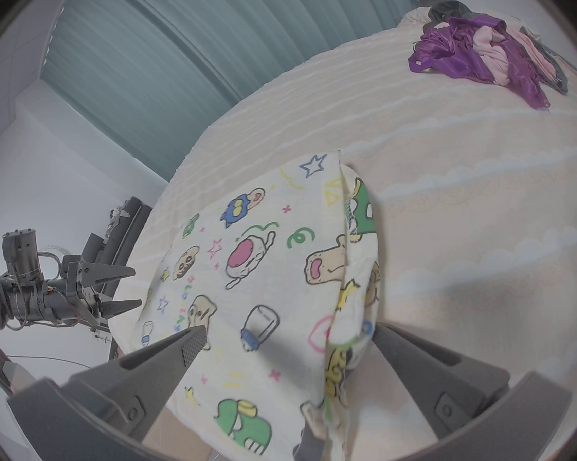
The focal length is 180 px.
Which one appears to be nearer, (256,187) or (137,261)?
(256,187)

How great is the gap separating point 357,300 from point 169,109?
206.5 cm

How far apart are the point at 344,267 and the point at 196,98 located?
184.9 centimetres

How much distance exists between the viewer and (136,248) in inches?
23.96

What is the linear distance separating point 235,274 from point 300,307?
6.9cm

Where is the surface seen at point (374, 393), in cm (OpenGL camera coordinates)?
(5.0, -9.1, -7.0)

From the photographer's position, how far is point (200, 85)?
1.140 meters

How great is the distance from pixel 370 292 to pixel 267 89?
100.8 centimetres

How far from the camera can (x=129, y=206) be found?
5.427 ft

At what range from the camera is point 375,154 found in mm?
164

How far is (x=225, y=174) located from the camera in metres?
0.361

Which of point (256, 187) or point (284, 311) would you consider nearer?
point (284, 311)

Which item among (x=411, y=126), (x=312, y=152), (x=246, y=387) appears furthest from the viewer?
(x=312, y=152)

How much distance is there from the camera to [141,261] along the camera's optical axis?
0.442 m

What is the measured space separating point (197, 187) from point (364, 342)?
492 mm

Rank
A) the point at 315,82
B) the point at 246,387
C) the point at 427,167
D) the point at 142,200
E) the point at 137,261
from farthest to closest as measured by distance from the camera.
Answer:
the point at 142,200, the point at 137,261, the point at 315,82, the point at 427,167, the point at 246,387

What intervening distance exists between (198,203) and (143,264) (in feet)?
0.943

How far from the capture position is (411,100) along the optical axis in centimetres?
17.8

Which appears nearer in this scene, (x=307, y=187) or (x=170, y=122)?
(x=307, y=187)

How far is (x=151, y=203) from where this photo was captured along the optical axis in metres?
1.902

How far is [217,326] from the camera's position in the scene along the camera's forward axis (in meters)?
0.121

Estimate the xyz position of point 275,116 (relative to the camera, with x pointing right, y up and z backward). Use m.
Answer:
(-0.030, 0.289, -0.402)

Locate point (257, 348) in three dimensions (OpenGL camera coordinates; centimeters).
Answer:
(-2.0, -7.6, -9.8)
